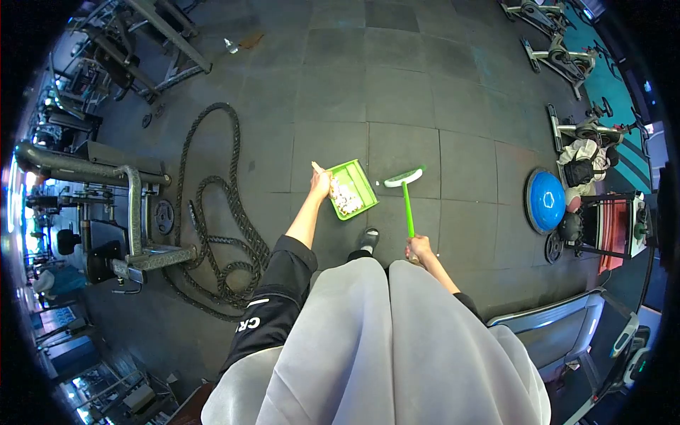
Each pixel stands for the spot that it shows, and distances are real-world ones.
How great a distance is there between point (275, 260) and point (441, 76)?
5.625 ft

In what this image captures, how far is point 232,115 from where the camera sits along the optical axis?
1.34 m

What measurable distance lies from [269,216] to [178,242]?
82.2 centimetres

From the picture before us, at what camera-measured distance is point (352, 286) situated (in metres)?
0.38

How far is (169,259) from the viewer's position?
1.07 m

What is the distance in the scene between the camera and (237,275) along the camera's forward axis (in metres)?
1.34

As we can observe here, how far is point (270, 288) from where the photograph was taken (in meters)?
0.31

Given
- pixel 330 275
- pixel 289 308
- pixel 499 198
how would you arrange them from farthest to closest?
pixel 499 198, pixel 330 275, pixel 289 308

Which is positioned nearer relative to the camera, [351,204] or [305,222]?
[305,222]

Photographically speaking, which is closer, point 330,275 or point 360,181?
point 330,275

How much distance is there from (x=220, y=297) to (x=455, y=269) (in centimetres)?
166.2

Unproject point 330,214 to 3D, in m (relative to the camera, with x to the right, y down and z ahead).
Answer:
(-0.060, -0.013, 1.354)

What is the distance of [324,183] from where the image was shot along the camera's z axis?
0.54 metres

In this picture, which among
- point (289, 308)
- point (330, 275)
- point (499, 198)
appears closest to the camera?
point (289, 308)

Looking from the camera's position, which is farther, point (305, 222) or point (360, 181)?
point (360, 181)

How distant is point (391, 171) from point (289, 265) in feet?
3.59

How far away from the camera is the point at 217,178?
1347 mm

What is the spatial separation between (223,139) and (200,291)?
3.756 ft

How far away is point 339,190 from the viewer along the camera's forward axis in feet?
4.42

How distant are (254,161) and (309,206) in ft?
3.48

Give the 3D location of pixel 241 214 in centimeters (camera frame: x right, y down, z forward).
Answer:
(-64.9, -1.2, 133.5)

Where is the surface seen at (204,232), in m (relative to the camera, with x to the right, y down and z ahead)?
(-0.967, 0.111, 1.338)

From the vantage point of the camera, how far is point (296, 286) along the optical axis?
1.073 feet
